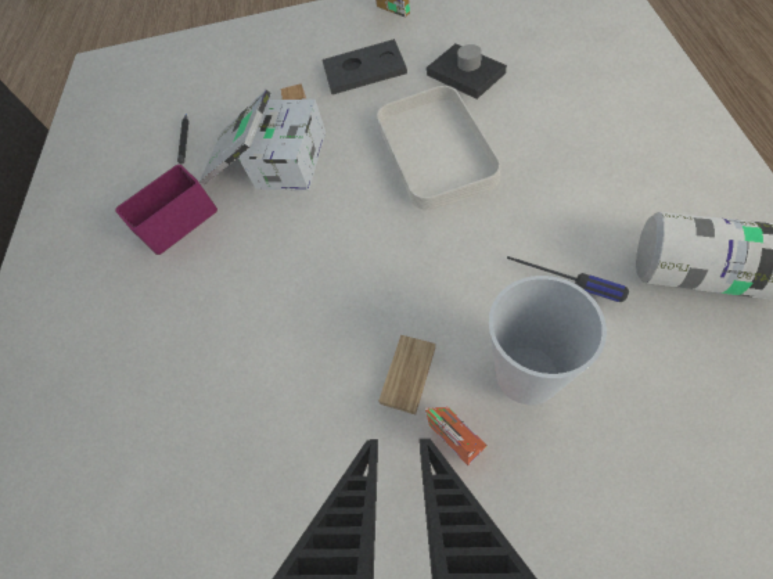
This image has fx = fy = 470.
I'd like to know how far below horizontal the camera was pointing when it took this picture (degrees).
Approx. 60 degrees
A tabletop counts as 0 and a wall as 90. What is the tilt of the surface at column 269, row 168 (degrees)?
Approx. 90 degrees
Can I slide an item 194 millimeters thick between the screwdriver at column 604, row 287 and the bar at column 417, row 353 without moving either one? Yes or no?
No
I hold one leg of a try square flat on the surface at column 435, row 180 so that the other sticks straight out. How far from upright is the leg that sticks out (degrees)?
Approx. 0 degrees
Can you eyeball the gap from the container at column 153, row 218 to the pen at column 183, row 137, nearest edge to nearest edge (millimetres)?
Approx. 60 millimeters
